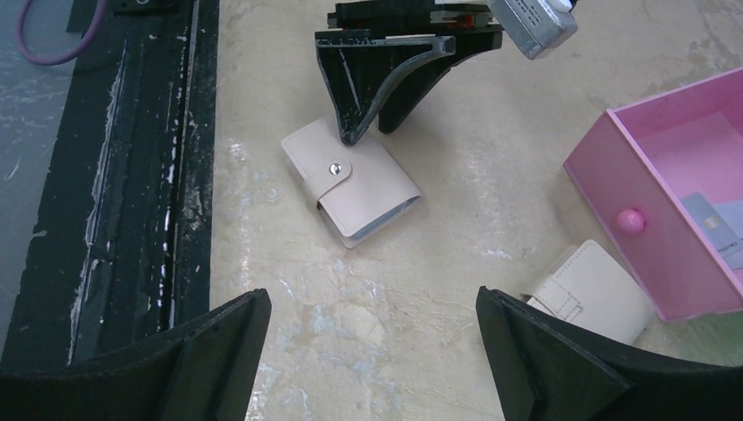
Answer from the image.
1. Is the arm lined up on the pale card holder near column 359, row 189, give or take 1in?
no
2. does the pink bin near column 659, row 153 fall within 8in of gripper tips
no
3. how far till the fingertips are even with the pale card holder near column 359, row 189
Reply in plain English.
Depth-wise, along the approach, the pale card holder near column 359, row 189 lies in front of the fingers by 6in.
